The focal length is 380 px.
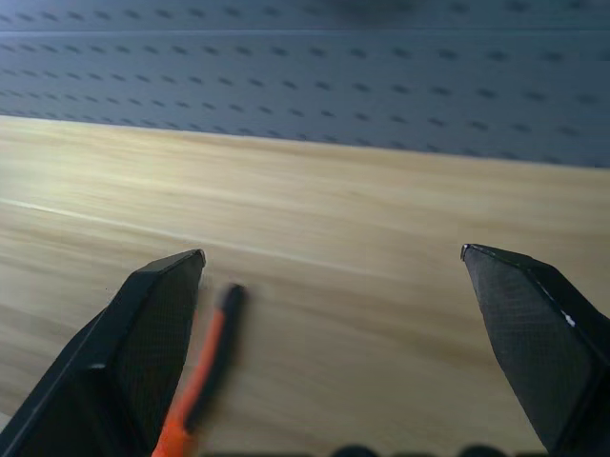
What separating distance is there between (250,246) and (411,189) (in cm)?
11.1

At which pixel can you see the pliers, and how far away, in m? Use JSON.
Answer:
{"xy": [195, 380], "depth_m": 0.197}

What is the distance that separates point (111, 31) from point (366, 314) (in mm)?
249

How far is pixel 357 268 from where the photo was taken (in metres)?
0.220

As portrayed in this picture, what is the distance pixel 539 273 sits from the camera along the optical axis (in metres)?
0.076

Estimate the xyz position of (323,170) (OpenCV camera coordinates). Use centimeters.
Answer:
(1.5, -4.1, 26.6)

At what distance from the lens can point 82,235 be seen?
268 millimetres

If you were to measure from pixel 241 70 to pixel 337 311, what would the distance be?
168mm

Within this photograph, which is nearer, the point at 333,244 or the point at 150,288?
the point at 150,288

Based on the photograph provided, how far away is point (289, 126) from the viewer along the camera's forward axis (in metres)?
0.278

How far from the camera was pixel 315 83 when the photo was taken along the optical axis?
0.239 m

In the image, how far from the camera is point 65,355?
0.200 feet

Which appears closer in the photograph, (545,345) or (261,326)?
(545,345)

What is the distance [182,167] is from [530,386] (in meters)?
0.271

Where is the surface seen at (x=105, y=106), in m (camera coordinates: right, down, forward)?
(-0.170, -0.107, 0.319)

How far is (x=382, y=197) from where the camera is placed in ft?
0.805

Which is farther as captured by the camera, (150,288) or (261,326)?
(261,326)

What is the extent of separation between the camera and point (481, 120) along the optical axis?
0.227 m
